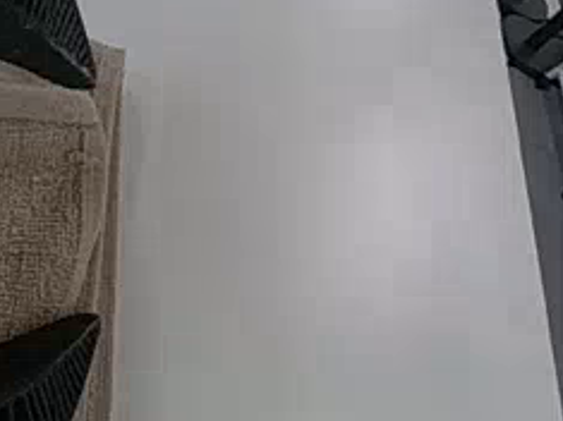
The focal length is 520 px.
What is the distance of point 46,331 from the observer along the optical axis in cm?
17.9

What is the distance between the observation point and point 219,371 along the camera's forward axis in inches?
8.53

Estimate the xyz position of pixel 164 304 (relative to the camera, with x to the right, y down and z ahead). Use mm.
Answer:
(-49, 40, 220)

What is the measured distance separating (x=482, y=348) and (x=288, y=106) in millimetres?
170

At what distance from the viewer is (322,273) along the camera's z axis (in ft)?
0.844

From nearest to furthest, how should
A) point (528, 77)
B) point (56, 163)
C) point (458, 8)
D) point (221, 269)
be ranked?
point (56, 163)
point (221, 269)
point (458, 8)
point (528, 77)

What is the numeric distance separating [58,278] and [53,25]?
0.091 meters

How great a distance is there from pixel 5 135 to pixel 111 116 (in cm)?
4.1

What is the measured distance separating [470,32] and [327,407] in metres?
0.321

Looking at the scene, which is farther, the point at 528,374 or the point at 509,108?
the point at 509,108

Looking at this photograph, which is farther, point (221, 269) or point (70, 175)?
point (221, 269)

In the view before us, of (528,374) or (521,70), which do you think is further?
(521,70)

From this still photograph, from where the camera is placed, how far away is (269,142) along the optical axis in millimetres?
280

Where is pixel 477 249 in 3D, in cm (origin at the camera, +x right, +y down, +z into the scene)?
(11.7, 2.3, 30.6)

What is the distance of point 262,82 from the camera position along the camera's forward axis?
0.297 metres

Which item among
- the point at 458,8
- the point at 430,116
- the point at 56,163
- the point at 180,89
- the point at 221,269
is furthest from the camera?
the point at 458,8

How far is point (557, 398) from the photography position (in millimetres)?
280

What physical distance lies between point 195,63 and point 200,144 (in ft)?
0.172

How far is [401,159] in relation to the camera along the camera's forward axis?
1.033 feet

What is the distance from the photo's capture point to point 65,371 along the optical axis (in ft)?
0.539

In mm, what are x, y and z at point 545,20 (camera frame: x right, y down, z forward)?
(1116, -807, 2140)

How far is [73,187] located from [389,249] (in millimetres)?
162

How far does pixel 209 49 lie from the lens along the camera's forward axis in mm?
293
